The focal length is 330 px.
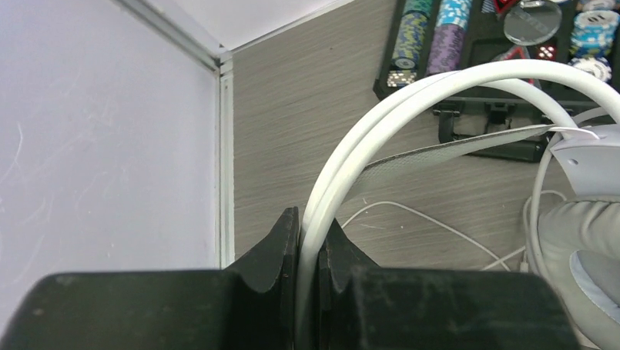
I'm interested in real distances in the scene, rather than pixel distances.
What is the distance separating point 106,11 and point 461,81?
24.69 inches

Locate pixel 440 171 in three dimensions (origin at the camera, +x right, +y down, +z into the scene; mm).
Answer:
(180, -5, 458)

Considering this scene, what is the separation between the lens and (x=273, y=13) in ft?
2.136

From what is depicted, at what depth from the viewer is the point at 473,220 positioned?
42.3cm

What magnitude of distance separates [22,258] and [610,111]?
52.4 centimetres

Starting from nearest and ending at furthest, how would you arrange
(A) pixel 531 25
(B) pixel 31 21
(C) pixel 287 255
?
(C) pixel 287 255 → (A) pixel 531 25 → (B) pixel 31 21

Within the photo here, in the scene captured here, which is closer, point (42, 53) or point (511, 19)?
point (511, 19)

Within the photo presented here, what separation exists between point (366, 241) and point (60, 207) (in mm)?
408

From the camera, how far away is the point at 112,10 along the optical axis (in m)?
0.554

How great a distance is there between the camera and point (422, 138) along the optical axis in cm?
48.1

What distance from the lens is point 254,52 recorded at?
0.683 metres

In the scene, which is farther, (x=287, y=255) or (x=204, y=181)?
(x=204, y=181)

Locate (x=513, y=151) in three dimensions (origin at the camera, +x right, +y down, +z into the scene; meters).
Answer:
(0.249, -0.029, 0.403)

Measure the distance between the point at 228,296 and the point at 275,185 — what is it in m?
0.545

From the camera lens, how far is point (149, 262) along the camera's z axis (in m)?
0.524

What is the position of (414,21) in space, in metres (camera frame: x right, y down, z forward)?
(0.145, -0.213, 0.459)

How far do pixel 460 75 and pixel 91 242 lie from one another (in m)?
0.500

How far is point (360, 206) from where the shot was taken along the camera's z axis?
497 millimetres

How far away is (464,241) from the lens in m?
0.422

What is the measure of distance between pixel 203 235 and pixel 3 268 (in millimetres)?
310

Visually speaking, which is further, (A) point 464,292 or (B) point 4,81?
(B) point 4,81

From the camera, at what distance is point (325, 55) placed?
1.965ft

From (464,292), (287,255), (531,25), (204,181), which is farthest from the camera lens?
(204,181)
